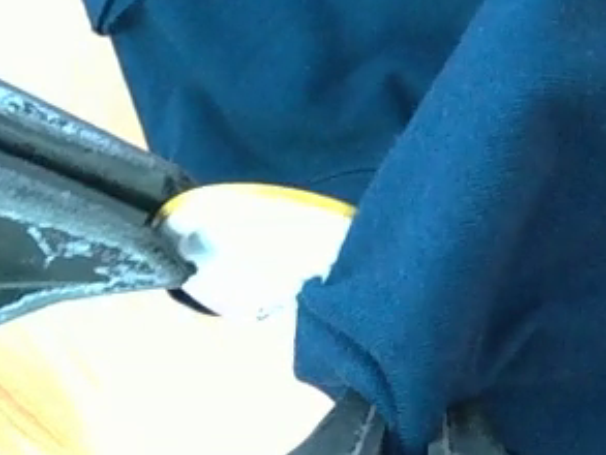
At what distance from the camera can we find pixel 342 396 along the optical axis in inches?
5.07

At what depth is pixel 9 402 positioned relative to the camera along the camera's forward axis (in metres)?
0.386

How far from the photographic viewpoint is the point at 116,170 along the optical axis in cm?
13.8

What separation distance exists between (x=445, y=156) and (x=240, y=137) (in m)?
0.180

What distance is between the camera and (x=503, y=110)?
0.389 feet

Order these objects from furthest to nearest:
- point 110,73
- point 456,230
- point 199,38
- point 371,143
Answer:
point 110,73
point 199,38
point 371,143
point 456,230

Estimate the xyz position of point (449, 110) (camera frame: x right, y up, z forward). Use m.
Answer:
(0.021, 0.017, 0.125)

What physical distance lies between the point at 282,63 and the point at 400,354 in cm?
19.0

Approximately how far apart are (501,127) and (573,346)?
39mm

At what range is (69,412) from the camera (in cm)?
36.0

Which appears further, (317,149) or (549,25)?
(317,149)

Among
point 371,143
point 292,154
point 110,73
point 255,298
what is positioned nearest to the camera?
point 255,298

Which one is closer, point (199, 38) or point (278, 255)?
point (278, 255)

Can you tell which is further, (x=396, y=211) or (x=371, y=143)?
(x=371, y=143)

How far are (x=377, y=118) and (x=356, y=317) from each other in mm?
143

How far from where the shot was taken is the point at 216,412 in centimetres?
31.0

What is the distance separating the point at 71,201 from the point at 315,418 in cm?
16.6

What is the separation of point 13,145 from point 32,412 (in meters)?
0.260

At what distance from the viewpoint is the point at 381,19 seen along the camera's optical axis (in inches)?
10.65

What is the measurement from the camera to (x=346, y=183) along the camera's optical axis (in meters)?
0.262

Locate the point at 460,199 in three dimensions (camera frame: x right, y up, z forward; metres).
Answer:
(0.021, 0.004, 0.117)

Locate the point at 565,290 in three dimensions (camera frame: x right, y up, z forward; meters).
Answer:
(0.040, -0.009, 0.130)

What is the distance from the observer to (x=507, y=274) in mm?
121
